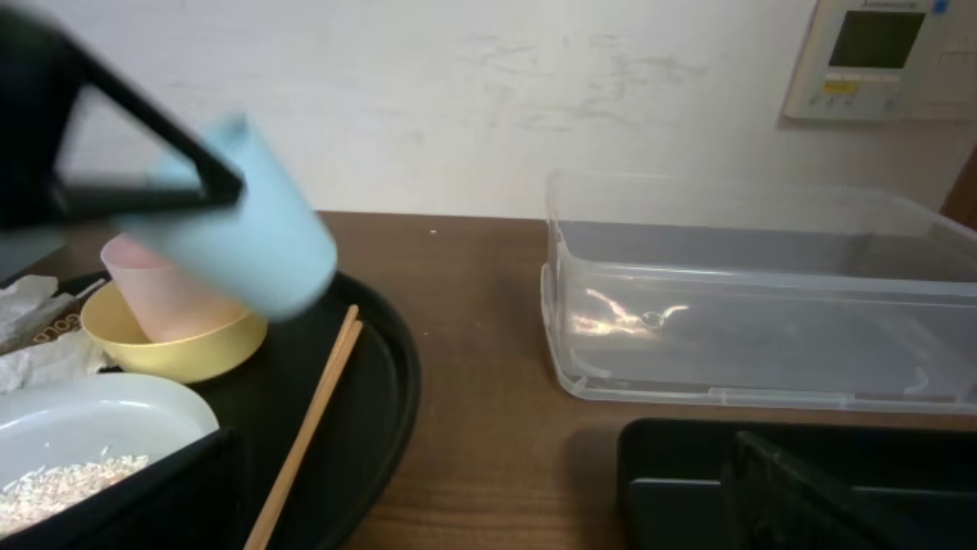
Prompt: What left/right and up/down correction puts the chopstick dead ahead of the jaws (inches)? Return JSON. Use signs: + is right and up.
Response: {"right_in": -4.2, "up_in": -5.4}

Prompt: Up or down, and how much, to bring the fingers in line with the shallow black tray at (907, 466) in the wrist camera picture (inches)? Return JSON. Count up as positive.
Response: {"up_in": -5.7}

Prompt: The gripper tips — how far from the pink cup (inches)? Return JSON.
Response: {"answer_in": 11.9}

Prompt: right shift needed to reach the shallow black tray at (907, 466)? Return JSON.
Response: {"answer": true}

